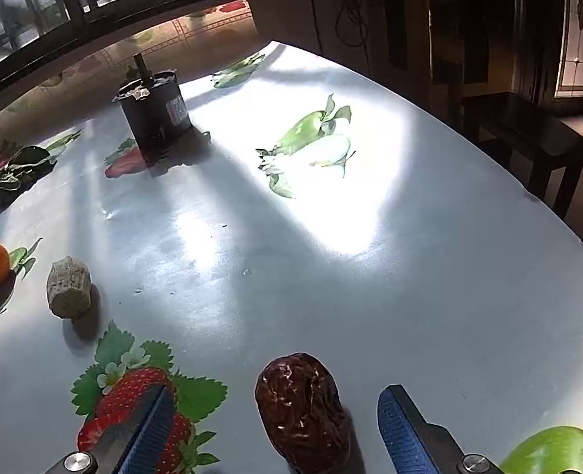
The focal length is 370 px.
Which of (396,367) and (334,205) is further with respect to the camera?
(334,205)

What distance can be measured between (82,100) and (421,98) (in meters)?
1.05

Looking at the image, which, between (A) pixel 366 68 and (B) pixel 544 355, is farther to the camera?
(A) pixel 366 68

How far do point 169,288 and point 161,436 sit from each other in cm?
10.3

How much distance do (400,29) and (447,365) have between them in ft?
4.14

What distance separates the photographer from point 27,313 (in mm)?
188

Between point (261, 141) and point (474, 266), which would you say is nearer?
point (474, 266)

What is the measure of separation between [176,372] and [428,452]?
11.1 centimetres

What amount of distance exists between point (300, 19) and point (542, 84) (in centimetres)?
157.4

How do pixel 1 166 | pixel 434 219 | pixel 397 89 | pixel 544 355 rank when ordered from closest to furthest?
pixel 544 355 < pixel 434 219 < pixel 1 166 < pixel 397 89

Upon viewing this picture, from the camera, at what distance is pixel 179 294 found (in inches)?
6.99

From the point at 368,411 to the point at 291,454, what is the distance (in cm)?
3.6

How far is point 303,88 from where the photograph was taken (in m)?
0.30

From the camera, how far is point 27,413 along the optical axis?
0.13m

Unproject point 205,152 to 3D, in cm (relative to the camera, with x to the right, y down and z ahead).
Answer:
(-6.9, -7.0, 28.7)

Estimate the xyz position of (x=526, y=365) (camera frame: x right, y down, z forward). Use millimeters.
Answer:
(87, 43, 107)

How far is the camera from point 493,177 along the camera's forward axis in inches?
5.77

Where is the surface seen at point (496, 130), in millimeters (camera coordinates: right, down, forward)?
(618, -343, 956)

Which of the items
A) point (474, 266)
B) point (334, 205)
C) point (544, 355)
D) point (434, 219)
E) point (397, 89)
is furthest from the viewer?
point (397, 89)

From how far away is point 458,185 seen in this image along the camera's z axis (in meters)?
0.16

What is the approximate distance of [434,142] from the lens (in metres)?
0.17

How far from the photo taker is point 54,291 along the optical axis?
0.16m

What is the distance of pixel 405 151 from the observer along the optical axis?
0.19 meters
